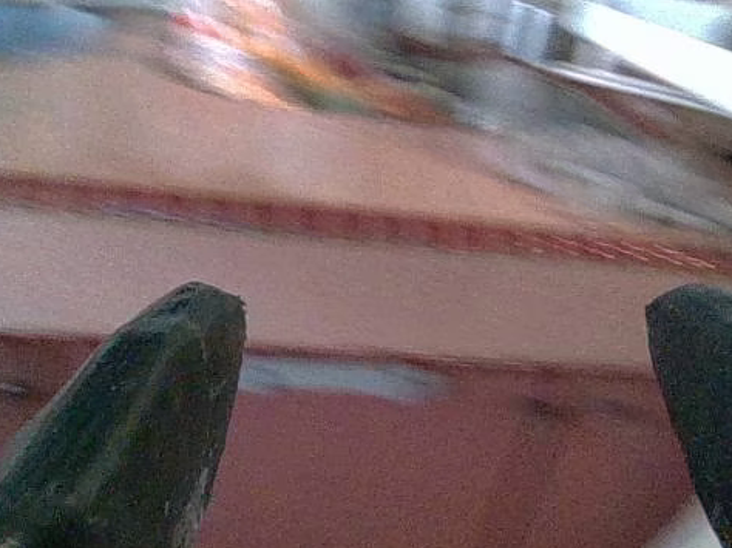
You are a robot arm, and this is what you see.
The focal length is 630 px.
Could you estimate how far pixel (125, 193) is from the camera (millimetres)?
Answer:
270 millimetres
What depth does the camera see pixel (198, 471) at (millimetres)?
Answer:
81 millimetres
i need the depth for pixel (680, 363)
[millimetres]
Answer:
89 millimetres
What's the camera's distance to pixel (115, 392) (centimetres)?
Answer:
6.6 centimetres
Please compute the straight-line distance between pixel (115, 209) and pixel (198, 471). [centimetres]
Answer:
20.9 centimetres
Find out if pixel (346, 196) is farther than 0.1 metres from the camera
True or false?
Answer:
True
